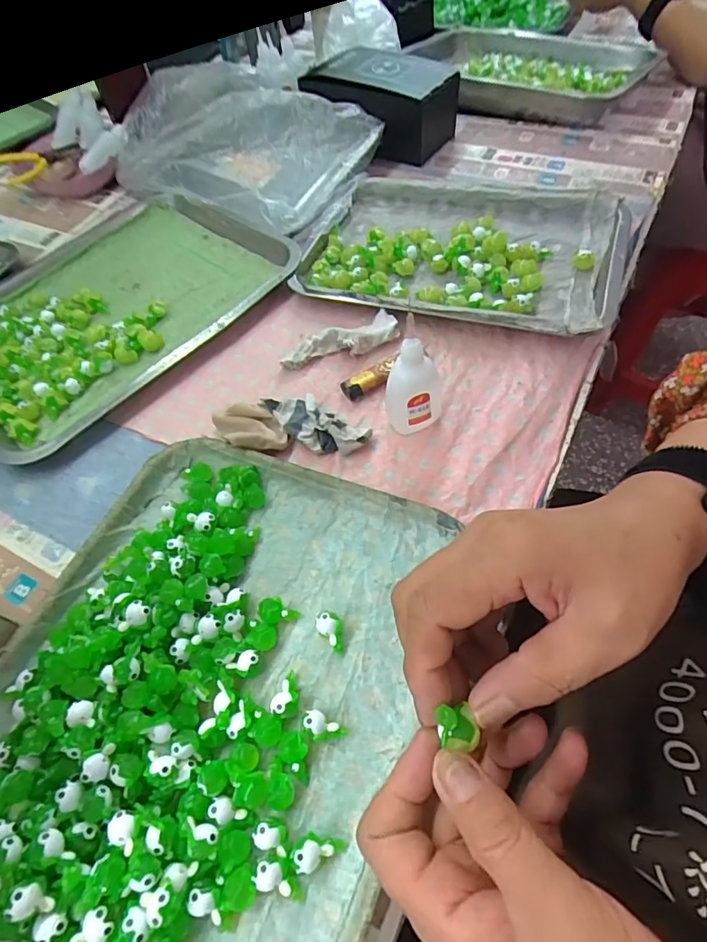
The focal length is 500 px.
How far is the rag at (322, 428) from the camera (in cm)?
40.2
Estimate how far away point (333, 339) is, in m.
0.443
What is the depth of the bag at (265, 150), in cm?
58.7
